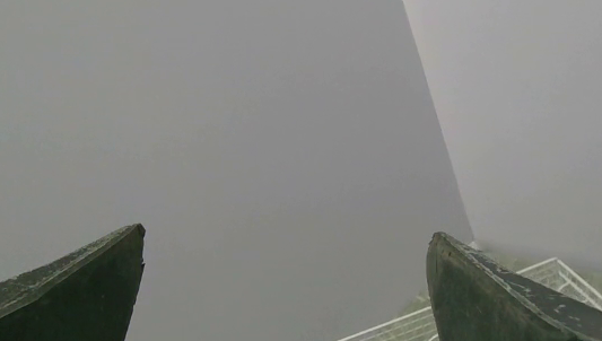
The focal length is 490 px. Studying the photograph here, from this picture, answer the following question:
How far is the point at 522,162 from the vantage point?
33.69 inches

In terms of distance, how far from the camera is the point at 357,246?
0.845 metres

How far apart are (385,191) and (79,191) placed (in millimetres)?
511

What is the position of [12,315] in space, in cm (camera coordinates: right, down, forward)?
(-4.9, 2.5, 8.3)

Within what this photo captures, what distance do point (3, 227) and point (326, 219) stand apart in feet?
1.502

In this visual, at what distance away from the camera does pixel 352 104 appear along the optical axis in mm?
828

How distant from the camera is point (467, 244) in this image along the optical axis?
1019 millimetres

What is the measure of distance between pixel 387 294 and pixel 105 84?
1.952ft

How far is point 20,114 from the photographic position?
0.548 m

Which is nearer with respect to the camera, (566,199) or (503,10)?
(503,10)

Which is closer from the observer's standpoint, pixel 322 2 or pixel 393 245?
pixel 322 2

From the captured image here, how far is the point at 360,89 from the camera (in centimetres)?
83.8

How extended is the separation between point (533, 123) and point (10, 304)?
2.780ft

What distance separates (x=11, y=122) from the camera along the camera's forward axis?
544 millimetres

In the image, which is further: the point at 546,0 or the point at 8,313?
the point at 546,0

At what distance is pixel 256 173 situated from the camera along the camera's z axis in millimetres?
726

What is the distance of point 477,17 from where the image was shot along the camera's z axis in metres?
0.792

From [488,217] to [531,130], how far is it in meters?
0.230

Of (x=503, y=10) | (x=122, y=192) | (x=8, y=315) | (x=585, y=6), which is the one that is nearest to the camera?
(x=8, y=315)

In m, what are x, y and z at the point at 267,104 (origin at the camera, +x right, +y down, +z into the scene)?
(-0.050, -0.098, 0.732)

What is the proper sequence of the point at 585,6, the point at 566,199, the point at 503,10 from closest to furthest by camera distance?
the point at 585,6 < the point at 503,10 < the point at 566,199

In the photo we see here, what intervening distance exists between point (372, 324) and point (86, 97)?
0.601 m

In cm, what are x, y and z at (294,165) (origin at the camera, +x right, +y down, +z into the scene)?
(-1.0, -0.8, 76.3)
